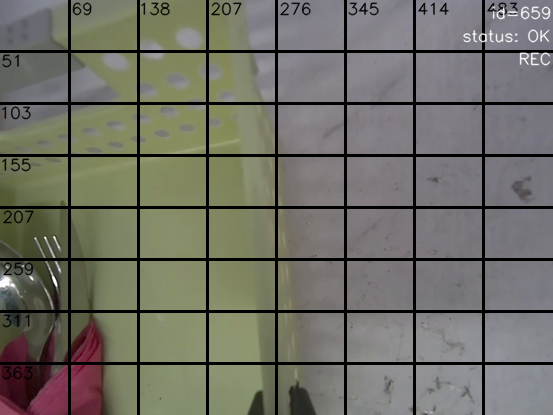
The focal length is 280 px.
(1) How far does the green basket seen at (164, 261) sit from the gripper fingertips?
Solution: 4.2 inches
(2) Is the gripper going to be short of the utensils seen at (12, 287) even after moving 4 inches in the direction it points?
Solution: no
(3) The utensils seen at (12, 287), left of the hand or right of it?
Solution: left
